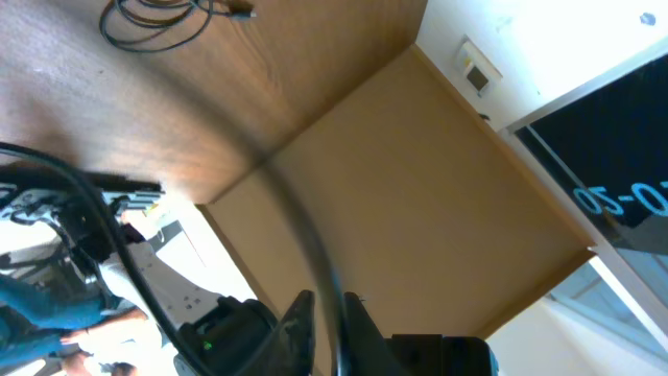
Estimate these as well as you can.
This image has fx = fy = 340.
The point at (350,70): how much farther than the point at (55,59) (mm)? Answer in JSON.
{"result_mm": 533}

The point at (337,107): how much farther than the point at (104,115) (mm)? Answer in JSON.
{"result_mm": 599}

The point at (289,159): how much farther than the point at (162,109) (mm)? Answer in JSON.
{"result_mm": 542}

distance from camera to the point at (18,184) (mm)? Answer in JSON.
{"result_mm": 407}

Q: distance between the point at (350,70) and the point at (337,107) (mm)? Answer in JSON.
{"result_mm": 184}

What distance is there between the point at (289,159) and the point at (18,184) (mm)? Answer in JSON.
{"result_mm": 685}

